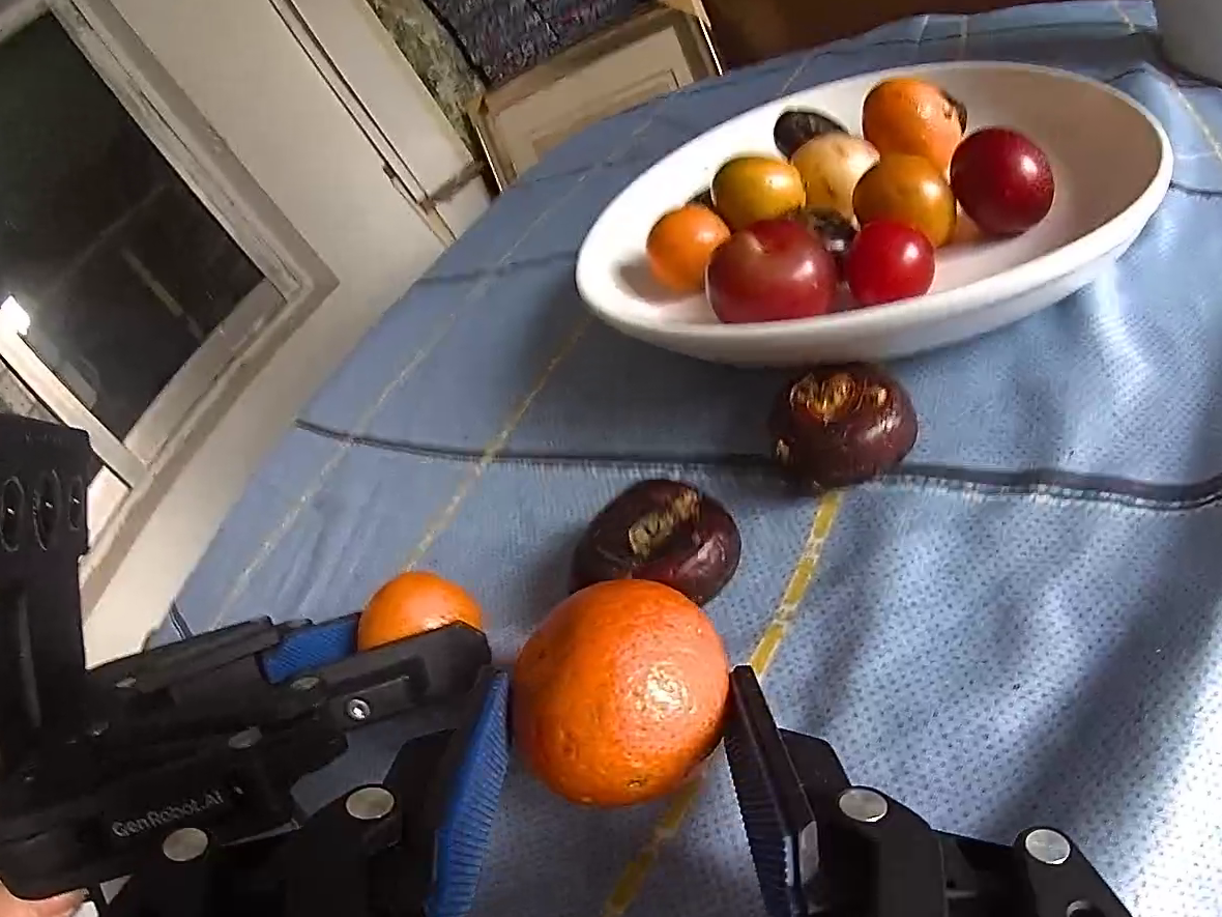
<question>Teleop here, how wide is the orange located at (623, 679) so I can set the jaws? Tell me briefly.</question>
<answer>Best guess: 3.9 centimetres.</answer>
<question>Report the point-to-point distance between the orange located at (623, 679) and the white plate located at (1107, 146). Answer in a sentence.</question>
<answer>The distance is about 27.1 centimetres.</answer>
